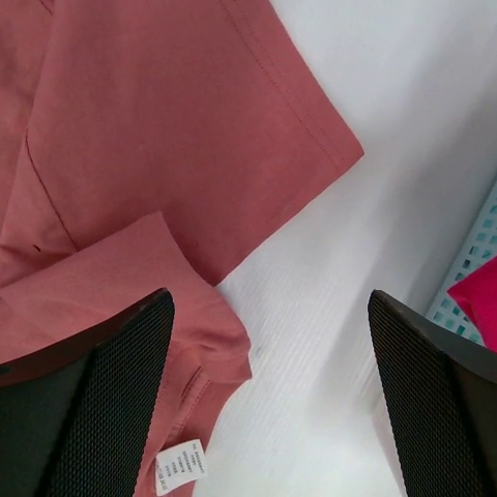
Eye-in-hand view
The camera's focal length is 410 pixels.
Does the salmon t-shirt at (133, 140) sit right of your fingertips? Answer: no
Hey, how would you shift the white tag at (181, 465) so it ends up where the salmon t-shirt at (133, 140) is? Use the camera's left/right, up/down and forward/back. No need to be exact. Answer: left by 1 inch, up by 8 inches, back by 2 inches
